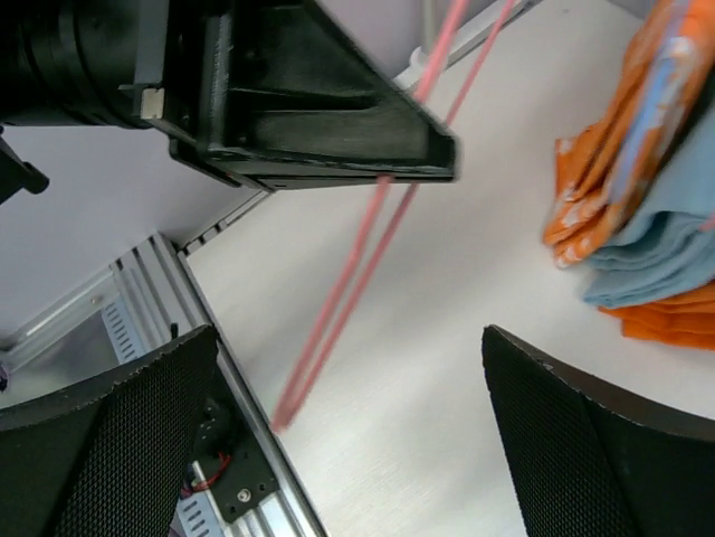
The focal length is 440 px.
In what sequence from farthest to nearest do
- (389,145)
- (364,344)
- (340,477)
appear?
1. (364,344)
2. (340,477)
3. (389,145)

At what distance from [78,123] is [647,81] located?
0.33 m

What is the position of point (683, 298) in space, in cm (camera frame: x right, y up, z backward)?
(26.6, -2.1, -35.3)

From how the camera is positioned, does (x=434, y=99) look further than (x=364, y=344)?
Yes

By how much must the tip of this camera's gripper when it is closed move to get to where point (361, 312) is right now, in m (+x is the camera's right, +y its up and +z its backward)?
(0.009, -0.029, -0.385)

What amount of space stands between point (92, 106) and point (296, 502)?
436mm

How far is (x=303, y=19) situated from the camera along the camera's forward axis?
0.493ft

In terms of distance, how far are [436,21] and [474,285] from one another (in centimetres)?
35.6

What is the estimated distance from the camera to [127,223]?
0.62 metres

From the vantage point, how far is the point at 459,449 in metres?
0.45

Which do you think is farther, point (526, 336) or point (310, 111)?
point (526, 336)

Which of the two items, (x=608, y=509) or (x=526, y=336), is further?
(x=526, y=336)

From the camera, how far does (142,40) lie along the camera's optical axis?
13.6 cm

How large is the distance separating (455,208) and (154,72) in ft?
1.51

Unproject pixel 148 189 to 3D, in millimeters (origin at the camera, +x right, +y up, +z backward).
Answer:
(-286, 113, -594)

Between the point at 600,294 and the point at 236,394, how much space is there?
0.42 metres

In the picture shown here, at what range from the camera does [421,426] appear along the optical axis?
0.47 meters

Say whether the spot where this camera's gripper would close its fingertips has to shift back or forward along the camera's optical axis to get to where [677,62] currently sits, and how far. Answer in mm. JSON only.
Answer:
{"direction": "forward", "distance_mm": 111}

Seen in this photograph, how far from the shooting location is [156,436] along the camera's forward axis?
10.4cm

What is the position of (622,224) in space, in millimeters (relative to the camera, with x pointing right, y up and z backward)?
(237, 43, -387)

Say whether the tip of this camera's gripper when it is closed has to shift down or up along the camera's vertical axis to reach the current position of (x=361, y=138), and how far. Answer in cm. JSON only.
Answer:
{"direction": "up", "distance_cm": 6.6}

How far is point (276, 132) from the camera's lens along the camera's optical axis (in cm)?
15.4

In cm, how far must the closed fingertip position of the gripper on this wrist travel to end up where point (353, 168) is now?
5.6

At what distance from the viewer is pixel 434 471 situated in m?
0.45

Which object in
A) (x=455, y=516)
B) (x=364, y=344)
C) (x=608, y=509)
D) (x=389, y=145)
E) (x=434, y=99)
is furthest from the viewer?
(x=434, y=99)

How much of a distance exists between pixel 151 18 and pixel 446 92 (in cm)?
55.6

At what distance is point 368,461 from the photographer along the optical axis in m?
0.47
